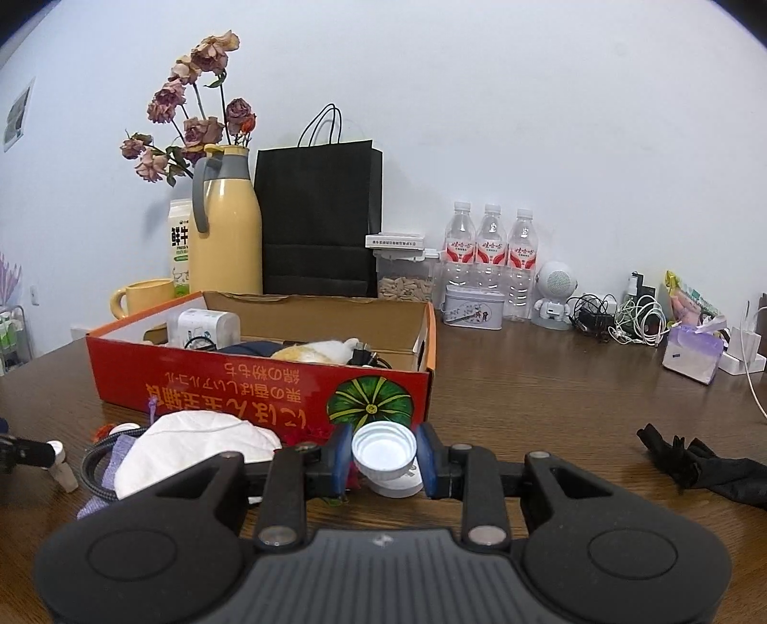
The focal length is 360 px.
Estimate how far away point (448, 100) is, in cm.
61.0
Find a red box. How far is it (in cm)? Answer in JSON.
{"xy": [296, 399], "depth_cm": 24.2}
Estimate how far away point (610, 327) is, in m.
0.603
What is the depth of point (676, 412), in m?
0.315
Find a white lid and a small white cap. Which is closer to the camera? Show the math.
White lid: pixel (464, 293), depth: about 59.9 cm
Small white cap: pixel (384, 445), depth: about 13.2 cm
Depths: 13.2 < 59.9
Closer: small white cap
